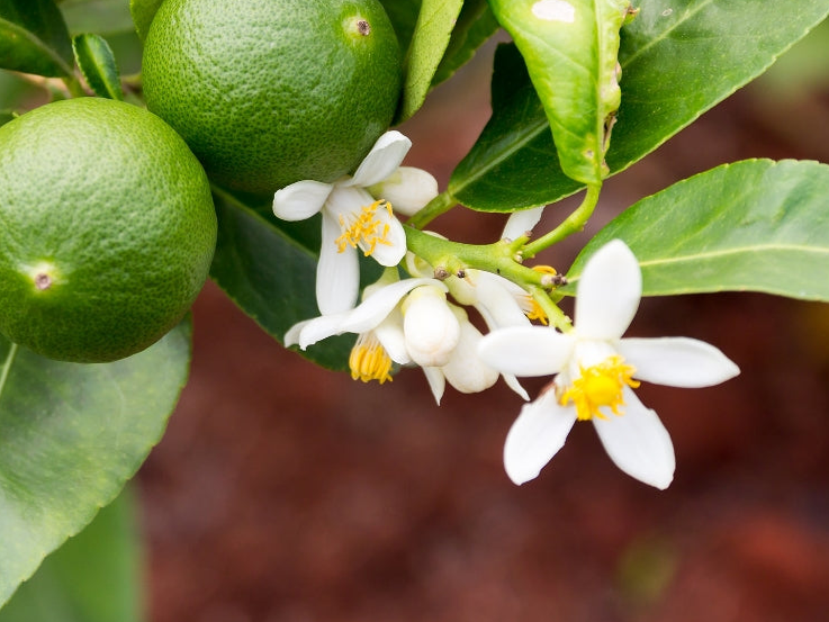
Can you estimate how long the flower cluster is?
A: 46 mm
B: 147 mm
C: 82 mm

C

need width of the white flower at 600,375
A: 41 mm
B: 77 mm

A

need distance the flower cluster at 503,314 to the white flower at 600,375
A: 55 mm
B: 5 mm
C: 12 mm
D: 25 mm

D

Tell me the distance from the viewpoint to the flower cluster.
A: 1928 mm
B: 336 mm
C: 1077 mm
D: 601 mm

B

